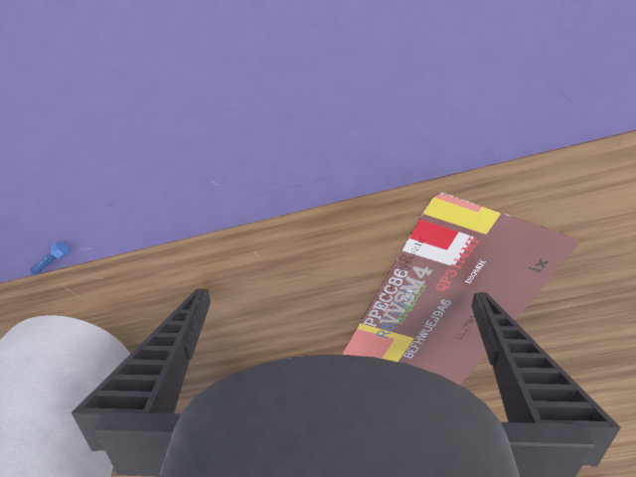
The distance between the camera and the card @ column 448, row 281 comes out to sixteen centimetres.
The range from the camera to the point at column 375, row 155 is fourteen centimetres.
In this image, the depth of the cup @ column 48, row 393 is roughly fifteen centimetres.
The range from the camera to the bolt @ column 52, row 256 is sixteen centimetres.
